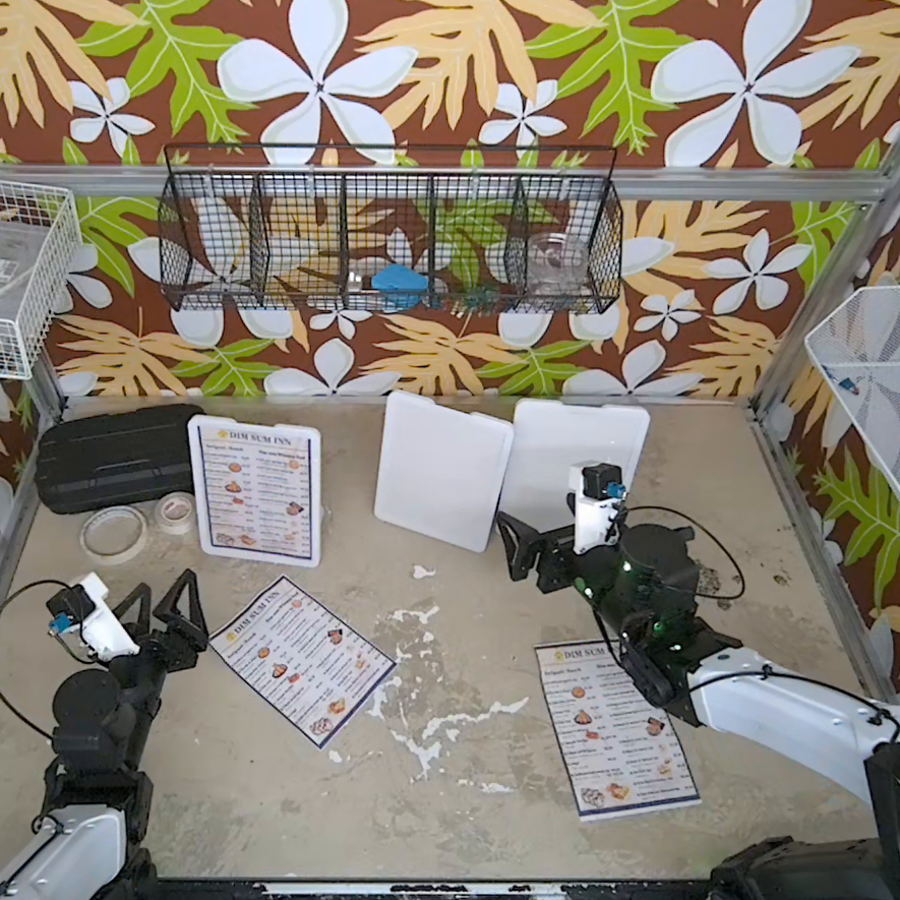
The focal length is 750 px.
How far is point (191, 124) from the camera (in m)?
0.91
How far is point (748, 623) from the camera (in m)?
0.98
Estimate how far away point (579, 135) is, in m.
0.92
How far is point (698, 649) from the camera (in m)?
0.66
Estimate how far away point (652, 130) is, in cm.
91.9
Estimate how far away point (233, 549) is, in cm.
102.9
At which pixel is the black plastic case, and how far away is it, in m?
(87, 462), 1.068 m
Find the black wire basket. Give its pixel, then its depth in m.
(292, 226), 1.011 m
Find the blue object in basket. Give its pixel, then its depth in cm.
(400, 286), 95.8 cm
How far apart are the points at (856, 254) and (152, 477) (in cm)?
102.5
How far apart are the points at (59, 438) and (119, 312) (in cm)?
21.0
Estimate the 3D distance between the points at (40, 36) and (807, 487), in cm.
121.6
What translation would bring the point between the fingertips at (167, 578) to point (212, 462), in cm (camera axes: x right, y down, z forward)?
2.3, -13.1, 12.5
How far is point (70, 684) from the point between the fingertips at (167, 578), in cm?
19.5
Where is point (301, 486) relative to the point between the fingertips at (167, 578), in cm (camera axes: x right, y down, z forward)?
13.7, -10.0, 12.7
